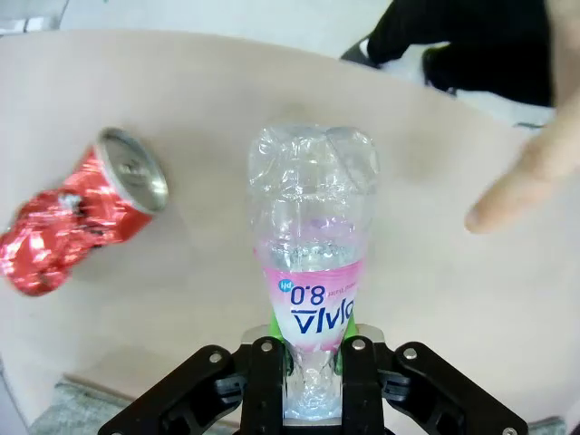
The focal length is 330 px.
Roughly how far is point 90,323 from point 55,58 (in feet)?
0.653

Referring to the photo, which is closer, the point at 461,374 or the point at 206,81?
the point at 461,374

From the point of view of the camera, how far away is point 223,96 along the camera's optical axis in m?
0.170

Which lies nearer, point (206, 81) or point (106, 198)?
point (106, 198)

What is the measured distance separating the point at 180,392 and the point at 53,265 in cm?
13.4

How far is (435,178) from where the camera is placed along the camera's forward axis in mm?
186

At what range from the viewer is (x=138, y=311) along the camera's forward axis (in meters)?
0.213

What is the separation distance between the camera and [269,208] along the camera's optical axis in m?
0.099

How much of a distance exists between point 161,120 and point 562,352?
409mm

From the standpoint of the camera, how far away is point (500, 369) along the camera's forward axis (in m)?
0.236

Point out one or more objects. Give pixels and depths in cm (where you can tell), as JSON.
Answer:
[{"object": "basket", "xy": [77, 411], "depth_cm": 20.1}, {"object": "tabletop", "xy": [172, 298], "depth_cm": 20.9}, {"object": "clear bottle", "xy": [314, 208]}]

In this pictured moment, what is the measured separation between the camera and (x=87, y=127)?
0.173m

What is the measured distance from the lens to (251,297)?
209 mm

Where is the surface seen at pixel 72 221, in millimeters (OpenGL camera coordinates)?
(-119, 1, -149)

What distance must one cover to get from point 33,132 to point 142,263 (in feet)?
0.409

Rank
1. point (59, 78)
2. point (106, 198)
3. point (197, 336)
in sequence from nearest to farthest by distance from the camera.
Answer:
point (106, 198), point (59, 78), point (197, 336)

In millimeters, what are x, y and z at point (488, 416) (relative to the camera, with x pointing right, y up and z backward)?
(54, -54, -68)

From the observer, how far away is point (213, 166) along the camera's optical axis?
183 mm
